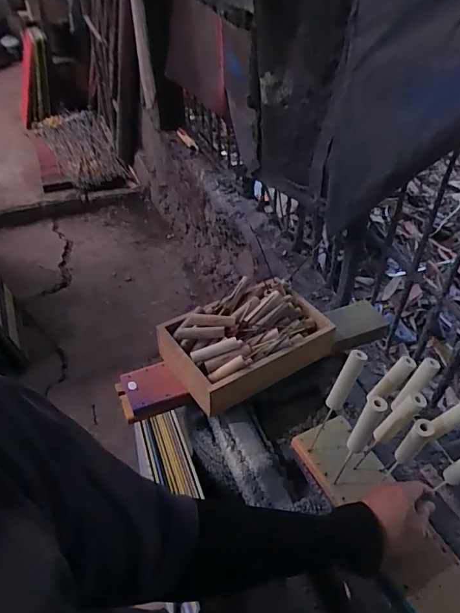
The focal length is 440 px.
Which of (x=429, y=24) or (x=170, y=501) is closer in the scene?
(x=170, y=501)

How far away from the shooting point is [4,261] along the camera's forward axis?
246.3 centimetres

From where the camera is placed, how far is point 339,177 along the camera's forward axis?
3.787ft

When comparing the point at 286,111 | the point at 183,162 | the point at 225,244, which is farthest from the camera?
the point at 183,162

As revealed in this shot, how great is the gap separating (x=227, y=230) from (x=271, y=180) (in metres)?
0.518

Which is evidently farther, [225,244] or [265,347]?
[225,244]

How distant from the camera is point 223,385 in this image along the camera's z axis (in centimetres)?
70.0

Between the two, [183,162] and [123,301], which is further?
[183,162]

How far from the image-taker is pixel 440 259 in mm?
2675

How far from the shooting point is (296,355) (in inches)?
30.68

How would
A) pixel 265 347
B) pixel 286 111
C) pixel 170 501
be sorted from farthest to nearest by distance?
pixel 286 111 > pixel 265 347 > pixel 170 501

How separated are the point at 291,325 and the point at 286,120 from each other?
3.218 feet

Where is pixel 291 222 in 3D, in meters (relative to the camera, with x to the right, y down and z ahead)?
(0.350, -0.471, 2.526)

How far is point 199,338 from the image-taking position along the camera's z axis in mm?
772

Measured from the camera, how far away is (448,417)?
0.476 metres

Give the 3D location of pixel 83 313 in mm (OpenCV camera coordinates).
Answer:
(-747, 42, 2264)

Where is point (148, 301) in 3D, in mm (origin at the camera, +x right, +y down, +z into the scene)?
(-419, -18, 2280)

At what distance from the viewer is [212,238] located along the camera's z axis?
90.84 inches

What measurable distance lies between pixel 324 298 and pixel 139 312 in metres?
0.984

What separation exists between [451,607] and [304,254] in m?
1.429

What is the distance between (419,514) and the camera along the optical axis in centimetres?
46.6

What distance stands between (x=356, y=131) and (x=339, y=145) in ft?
0.259

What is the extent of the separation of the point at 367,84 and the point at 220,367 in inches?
28.36
